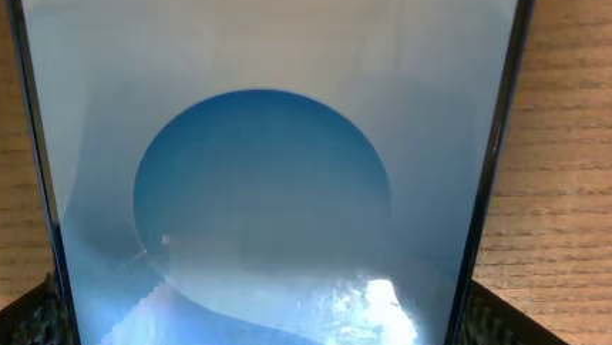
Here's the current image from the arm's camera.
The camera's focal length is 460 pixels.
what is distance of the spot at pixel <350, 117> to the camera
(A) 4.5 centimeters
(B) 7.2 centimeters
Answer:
B
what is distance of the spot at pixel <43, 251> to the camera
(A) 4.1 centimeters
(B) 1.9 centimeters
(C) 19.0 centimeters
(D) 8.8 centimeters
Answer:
D
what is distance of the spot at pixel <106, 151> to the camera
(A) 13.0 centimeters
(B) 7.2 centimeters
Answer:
B
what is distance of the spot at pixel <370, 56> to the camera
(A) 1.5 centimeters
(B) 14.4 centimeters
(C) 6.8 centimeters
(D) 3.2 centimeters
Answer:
C
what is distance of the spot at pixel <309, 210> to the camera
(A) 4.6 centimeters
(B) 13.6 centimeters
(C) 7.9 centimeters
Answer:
C
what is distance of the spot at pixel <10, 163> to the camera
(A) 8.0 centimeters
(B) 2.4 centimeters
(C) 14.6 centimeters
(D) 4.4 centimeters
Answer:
A
